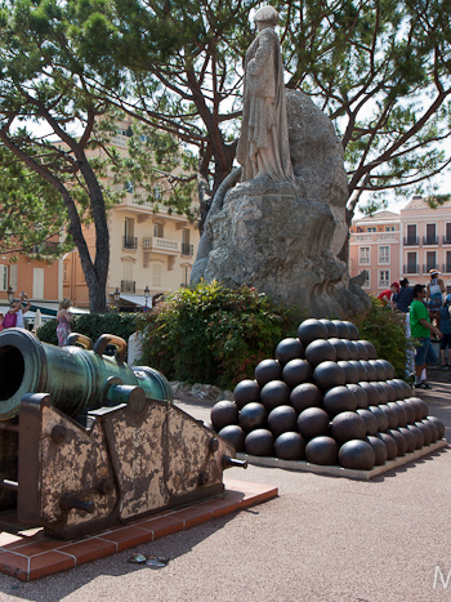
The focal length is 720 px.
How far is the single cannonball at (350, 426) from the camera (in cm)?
555.5
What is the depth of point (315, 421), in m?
5.695
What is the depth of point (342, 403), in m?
5.629
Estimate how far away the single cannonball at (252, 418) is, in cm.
607.0
